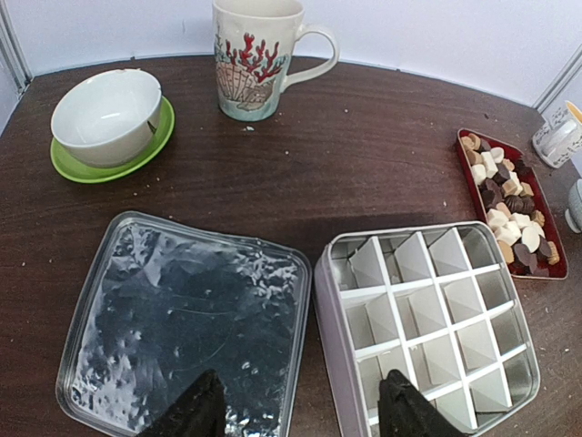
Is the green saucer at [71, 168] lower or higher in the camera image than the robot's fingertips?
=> higher
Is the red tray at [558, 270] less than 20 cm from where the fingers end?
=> nope
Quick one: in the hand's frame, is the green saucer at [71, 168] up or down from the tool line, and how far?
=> 3.8 cm up
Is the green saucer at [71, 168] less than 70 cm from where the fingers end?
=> yep
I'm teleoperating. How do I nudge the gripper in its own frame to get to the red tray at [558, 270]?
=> 37.3 cm right, 10.5 cm down and 21.6 cm forward
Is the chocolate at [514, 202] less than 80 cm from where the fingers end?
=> yep
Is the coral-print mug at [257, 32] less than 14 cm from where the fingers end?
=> nope
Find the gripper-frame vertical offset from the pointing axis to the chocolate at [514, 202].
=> 2.8 cm down
